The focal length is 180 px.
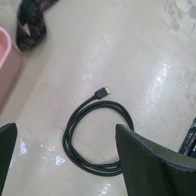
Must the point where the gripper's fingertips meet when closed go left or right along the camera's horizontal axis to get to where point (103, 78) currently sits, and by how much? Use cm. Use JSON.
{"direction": "right", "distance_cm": 3.7}

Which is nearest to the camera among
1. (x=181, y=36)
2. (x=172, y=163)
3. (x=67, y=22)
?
(x=172, y=163)

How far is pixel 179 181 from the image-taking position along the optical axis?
0.065 m

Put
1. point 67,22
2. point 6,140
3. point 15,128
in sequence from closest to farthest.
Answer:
point 6,140 < point 15,128 < point 67,22

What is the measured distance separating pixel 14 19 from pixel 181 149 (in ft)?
1.287

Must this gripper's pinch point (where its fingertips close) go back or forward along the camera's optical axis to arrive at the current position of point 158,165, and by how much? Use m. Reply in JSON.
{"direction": "back", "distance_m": 0.066}

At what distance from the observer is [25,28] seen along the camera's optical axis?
0.308 meters

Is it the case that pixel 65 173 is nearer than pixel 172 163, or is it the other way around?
pixel 172 163

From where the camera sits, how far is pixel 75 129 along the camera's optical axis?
1.036 feet

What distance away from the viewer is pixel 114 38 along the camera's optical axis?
0.336 metres

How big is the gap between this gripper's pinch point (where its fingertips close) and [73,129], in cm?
16.4

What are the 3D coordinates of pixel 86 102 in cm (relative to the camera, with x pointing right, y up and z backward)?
(-2.2, -0.8, -31.8)

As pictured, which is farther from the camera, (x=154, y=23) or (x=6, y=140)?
(x=154, y=23)

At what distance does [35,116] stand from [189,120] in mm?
280

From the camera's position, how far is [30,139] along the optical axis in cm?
30.4

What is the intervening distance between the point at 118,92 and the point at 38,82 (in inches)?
5.83

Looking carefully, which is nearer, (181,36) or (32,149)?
(32,149)

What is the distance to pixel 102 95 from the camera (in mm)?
320

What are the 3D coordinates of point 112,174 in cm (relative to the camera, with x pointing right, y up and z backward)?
(2.5, -13.2, -31.0)

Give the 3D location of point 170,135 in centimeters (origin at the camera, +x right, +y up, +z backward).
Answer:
(12.8, -6.6, -33.5)

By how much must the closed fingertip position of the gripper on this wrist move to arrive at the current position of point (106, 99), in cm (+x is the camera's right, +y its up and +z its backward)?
(4.2, 2.2, -18.0)

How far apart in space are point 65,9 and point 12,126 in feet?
0.907

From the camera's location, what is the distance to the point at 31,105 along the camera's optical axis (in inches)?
12.16

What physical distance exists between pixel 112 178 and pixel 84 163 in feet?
0.192

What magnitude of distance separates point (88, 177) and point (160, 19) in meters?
0.321

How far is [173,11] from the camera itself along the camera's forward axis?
0.354m

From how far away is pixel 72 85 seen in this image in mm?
321
